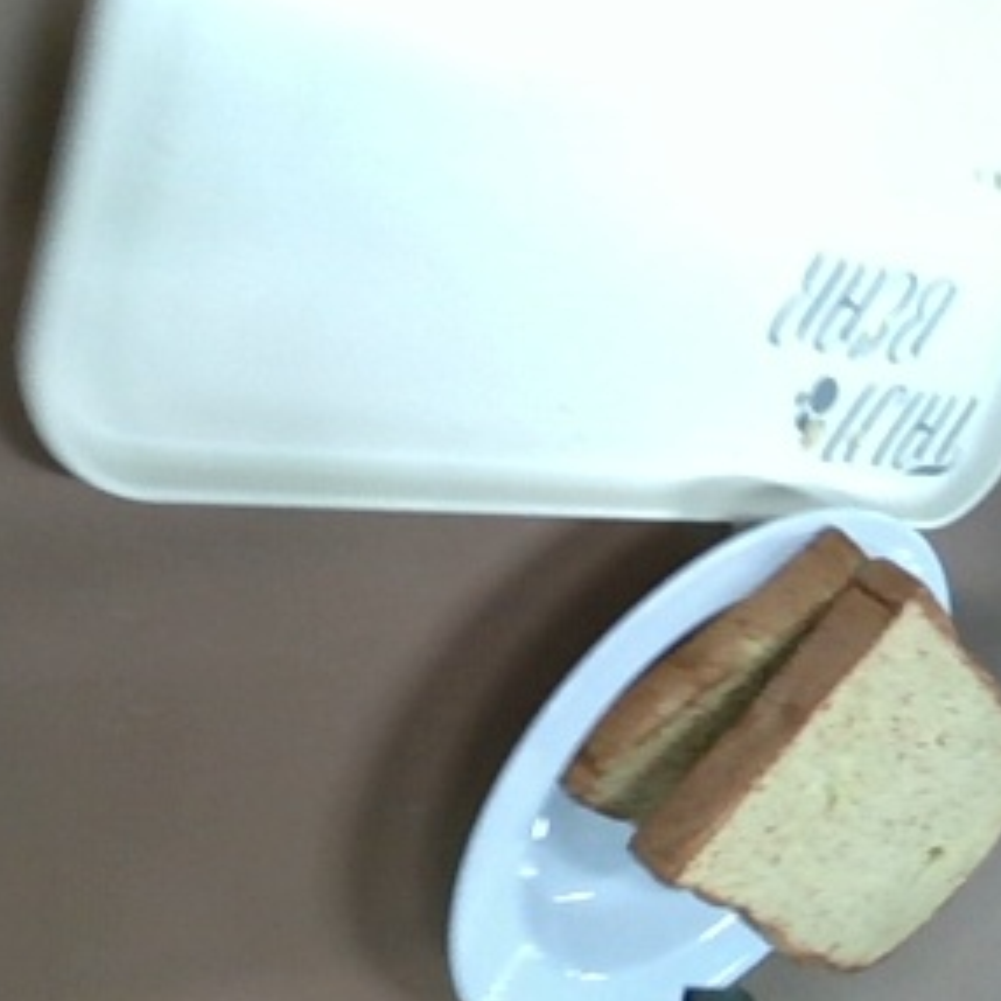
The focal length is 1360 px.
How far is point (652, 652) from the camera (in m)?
0.402
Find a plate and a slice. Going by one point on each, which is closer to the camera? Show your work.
Plate: at (579, 953), depth: about 47.5 cm
Slice: at (687, 698), depth: about 41.2 cm
Depths: 41.2 < 47.5
Closer: slice
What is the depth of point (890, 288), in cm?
42.7
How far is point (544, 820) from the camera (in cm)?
43.1
